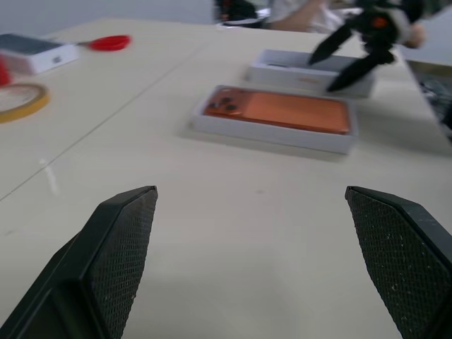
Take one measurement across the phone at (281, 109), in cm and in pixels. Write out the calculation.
Actual size ≈ 15.9 cm
Edge pixels: (207, 101), (348, 117)
Size in the image = √((348 − 207)² + (117 − 101)²) = 142 px
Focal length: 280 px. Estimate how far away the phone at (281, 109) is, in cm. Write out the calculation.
Distance from the camera = focal length × actual size / size in the image = 280 × 15.9 / 142 = 31.4 cm
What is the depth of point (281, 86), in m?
0.423
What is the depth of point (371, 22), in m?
0.324
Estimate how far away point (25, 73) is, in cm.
46.6
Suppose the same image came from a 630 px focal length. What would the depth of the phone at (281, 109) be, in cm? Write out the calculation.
Distance from the camera = focal length × actual size / size in the image = 630 × 15.9 / 142 = 70.5 cm
